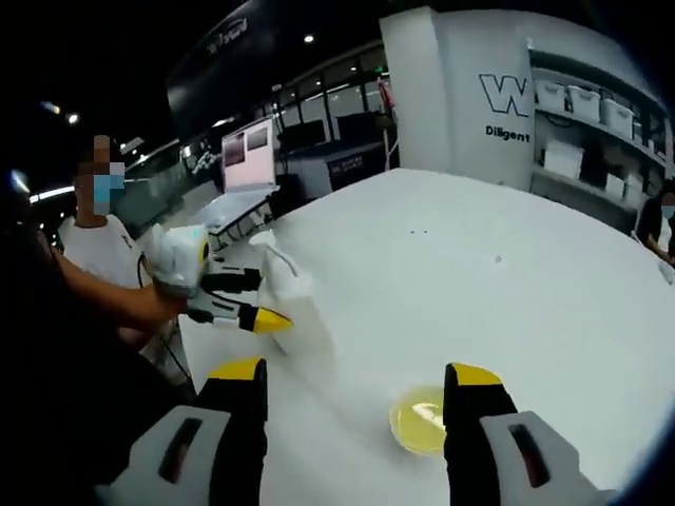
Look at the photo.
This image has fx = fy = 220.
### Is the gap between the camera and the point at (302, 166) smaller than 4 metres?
Yep.

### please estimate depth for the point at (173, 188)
2.75 metres.

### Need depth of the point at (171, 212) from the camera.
2.85 metres.

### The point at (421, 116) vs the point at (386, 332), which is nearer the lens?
The point at (386, 332).

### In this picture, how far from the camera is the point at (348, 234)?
0.61 metres.

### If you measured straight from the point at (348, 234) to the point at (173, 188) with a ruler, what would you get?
3.76 metres.

